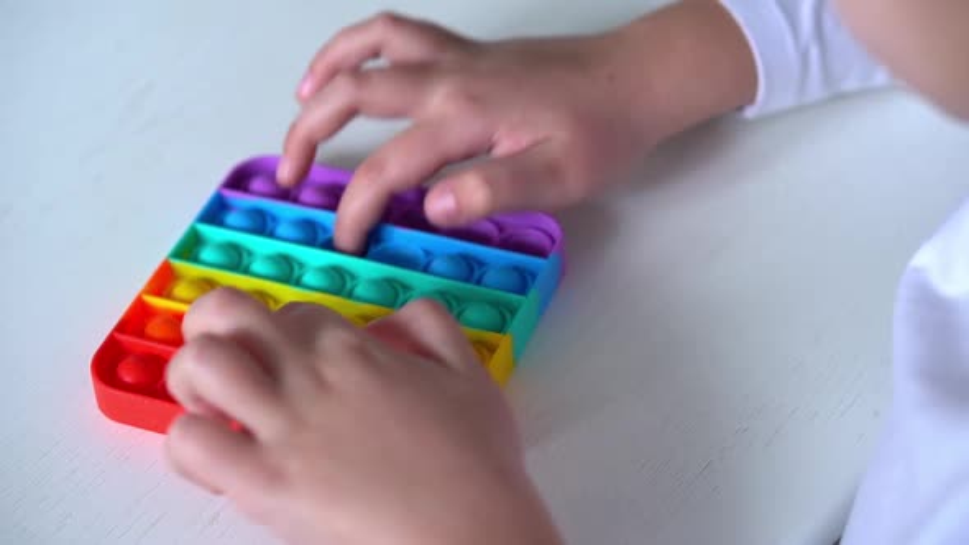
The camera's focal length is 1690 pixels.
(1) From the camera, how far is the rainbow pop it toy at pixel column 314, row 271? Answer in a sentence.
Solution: The depth is 0.547 metres.
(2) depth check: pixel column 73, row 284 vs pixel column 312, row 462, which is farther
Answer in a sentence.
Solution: That's pixel column 73, row 284.
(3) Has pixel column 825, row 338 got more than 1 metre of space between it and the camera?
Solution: no
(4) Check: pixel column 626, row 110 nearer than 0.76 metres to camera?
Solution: yes
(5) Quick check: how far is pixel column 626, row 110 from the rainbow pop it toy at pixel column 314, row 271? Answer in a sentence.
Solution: It comes to 0.122 metres.
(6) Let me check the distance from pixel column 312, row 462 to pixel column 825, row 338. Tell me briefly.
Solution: Roughly 0.175 metres in a straight line.
